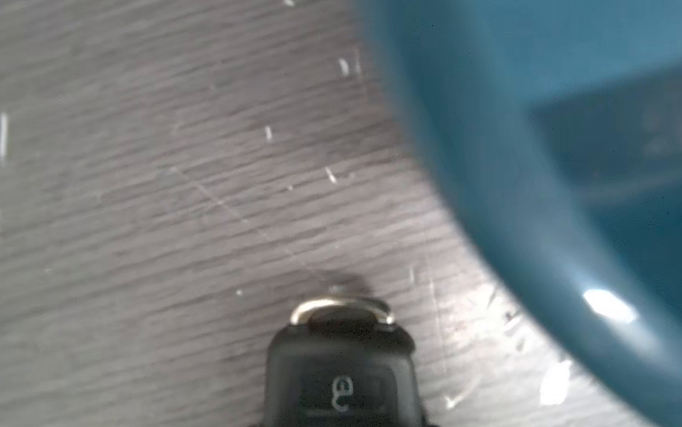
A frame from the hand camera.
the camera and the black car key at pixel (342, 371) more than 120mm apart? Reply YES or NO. NO
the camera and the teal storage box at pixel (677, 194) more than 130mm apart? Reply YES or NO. NO
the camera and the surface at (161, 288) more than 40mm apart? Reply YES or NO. YES
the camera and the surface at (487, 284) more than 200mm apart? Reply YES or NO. NO
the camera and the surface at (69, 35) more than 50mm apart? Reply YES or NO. YES
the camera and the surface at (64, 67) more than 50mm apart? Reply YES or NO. YES
